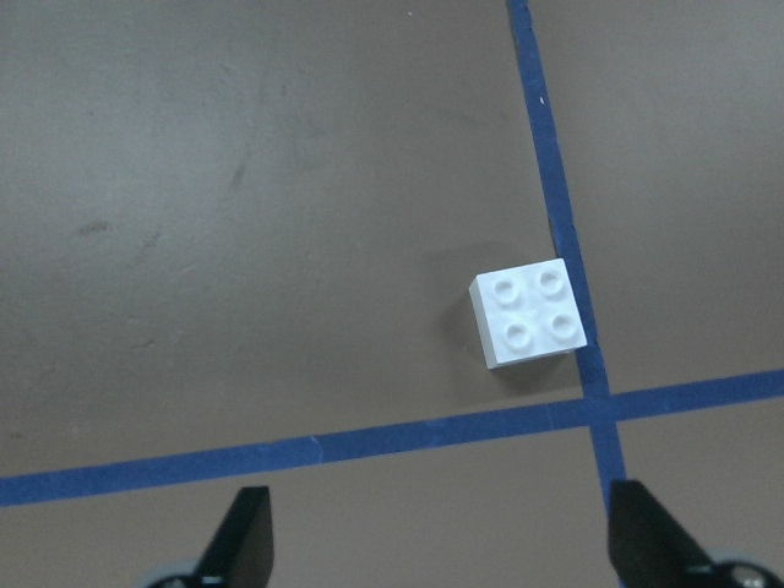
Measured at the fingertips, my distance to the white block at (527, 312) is 0.070 m.
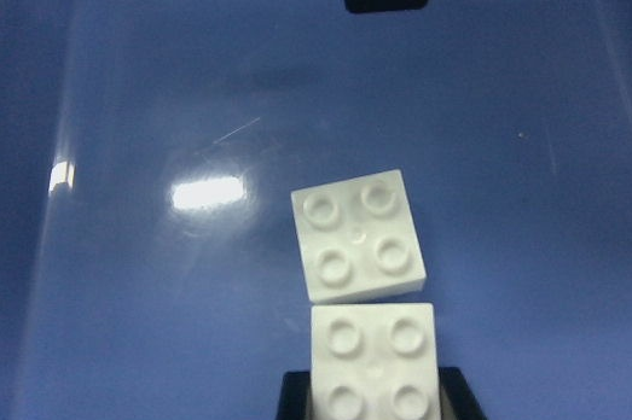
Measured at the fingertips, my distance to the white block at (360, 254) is 0.045 m.
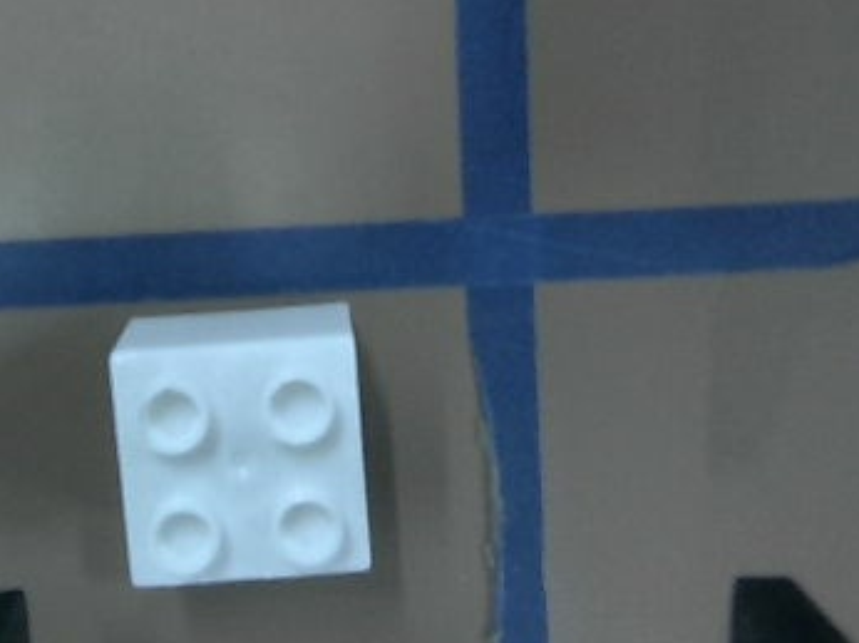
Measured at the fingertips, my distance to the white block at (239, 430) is 0.034 m.
